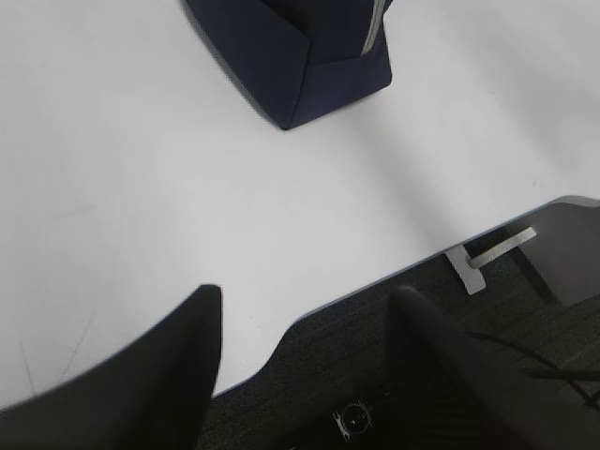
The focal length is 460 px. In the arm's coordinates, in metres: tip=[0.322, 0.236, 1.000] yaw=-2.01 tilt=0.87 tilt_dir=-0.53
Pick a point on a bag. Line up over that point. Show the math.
Bag: pixel (292, 48)
Going straight down, the gripper lands at: (266, 416)
Error right in the picture ≈ 0.005 m
Error up in the picture ≈ 0.272 m
Picture right, in the arm's axes = (cos(yaw), sin(yaw)) = (cos(-2.01), sin(-2.01)) = (-0.425, -0.905)
Picture up, in the arm's axes = (-sin(yaw), cos(yaw)) = (0.905, -0.425)
Move = error right × picture right + error up × picture up = 0.005 × (-0.425, -0.905) + 0.272 × (0.905, -0.425) = (0.244, -0.120) m
New position = tip + move = (0.322, 0.236) + (0.244, -0.120) = (0.566, 0.116) m
Distance to move = √(0.244² + (-0.120)²) = 0.272 m
Lined up to begin with (within 0.02 m)? 0.272 ≥ 0.02, so no
